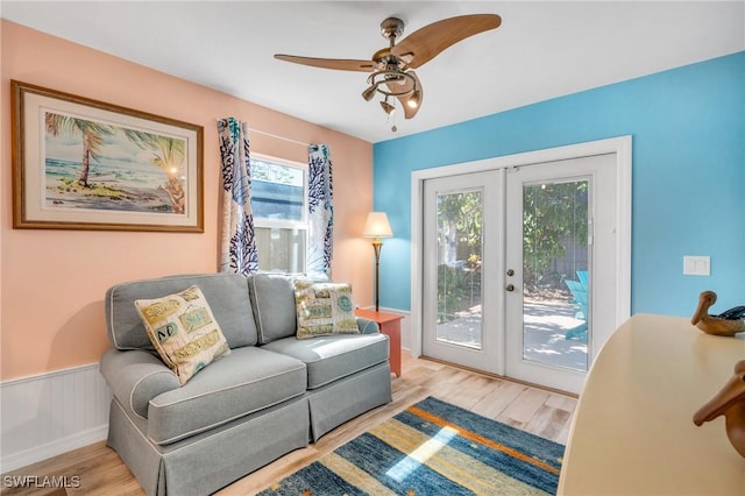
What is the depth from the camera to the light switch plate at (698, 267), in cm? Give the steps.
Opposite edges: (682, 266), (710, 266)
Physical size parallel to the image plane ≈ 18.4 cm
Size in pixels = 710 - 682 = 28 px
Focal length ≈ 350 px
Depth = focal length · physical size / size in pixels = 350 · 18.4 / 28 = 230.0 cm
